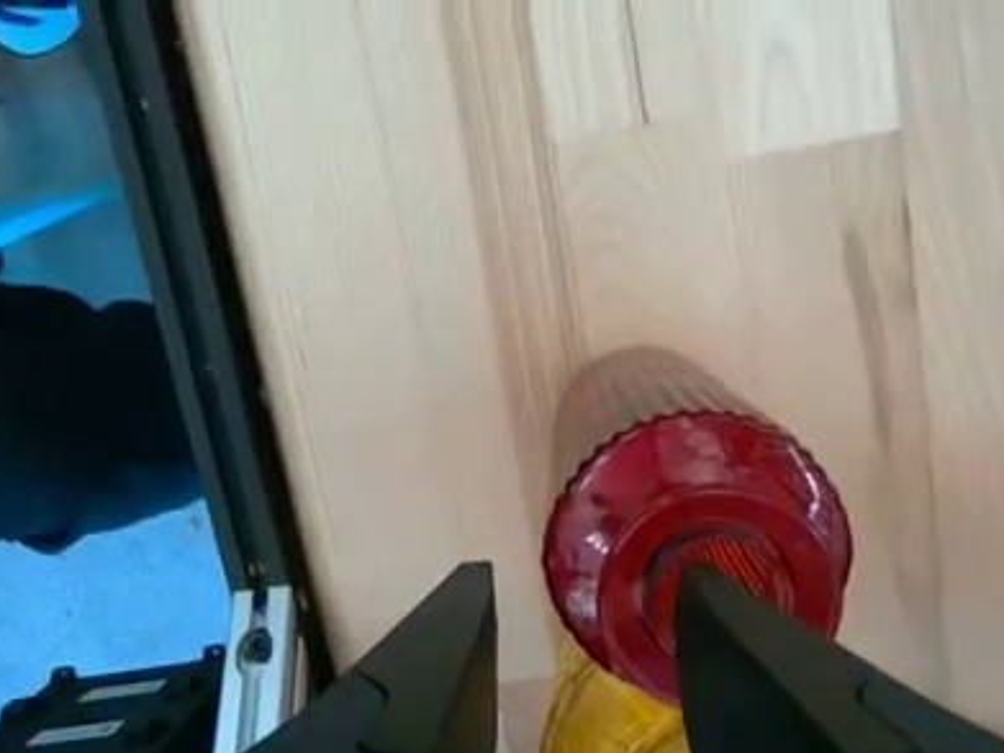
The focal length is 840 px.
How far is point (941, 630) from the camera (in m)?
0.254
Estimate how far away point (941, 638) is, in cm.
25.4
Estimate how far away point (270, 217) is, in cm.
24.1
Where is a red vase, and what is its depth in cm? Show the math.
Position in the image: (692, 487)
Edge pixels: (546, 571), (810, 456)
Apparent size = √((810 − 546)² + (571 − 456)²) = 288 px
True size ≈ 4.4 cm
Distance from the camera = focal length × true size / apparent size = 840 × 4.4 / 288 = 12.8 cm
